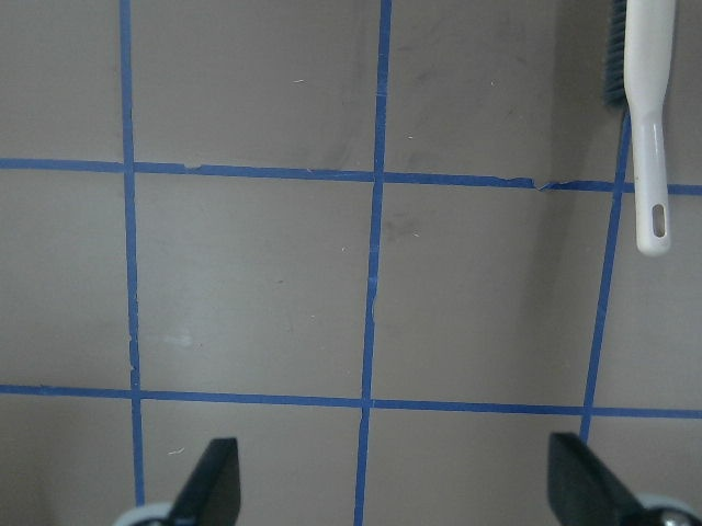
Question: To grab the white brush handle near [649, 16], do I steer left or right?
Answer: right

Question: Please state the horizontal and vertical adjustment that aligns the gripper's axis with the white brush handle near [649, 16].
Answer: 9.1 inches to the right / 9.3 inches up

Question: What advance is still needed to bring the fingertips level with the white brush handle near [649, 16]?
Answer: approximately 11.4 inches

